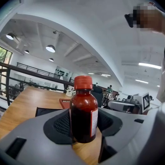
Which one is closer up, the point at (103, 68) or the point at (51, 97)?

the point at (51, 97)

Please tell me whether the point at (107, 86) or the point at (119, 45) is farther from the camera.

the point at (107, 86)

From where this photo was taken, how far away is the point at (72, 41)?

2.96m

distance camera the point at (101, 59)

1.70m

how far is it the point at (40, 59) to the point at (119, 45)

7.94m

